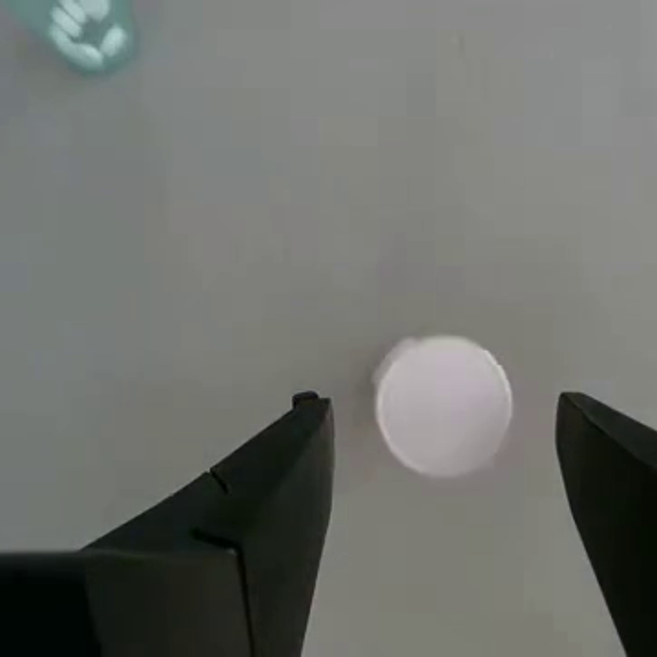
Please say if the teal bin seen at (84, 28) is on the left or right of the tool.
left
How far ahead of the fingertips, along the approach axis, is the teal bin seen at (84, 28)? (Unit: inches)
about 3.6 in
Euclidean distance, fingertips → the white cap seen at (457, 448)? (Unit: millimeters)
about 6 mm
